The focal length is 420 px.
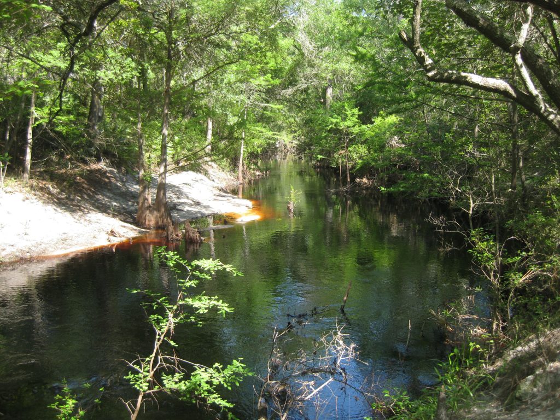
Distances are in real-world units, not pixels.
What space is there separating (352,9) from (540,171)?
3158 centimetres

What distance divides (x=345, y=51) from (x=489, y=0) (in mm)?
26236

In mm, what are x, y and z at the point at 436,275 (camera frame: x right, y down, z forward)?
(5111, 2132, 13562)

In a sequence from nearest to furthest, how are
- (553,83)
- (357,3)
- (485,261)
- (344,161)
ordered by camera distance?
(553,83)
(485,261)
(344,161)
(357,3)

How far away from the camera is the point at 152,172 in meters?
25.4

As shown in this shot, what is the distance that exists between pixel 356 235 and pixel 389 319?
9228 mm

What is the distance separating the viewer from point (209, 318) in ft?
35.6

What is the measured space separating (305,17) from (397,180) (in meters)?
17.4

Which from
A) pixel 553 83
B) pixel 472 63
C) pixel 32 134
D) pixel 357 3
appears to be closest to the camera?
pixel 553 83

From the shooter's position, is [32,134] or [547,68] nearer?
[547,68]

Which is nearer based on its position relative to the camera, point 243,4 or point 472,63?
point 472,63

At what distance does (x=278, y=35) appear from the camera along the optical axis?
840 inches

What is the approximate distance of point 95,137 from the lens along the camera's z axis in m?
21.8

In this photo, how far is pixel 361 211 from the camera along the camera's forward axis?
2583 centimetres

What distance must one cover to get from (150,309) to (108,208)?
11.4m

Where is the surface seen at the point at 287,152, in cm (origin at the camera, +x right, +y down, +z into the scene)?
(145, -1054, 7594)

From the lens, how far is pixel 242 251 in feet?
55.1

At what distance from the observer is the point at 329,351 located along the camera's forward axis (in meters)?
8.84

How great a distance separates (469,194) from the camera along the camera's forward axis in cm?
1112

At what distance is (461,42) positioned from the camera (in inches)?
378

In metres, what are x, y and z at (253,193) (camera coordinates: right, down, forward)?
(-2.15, -1.35, 33.75)

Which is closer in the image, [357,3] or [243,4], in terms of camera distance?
[243,4]

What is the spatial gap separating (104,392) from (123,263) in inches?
335
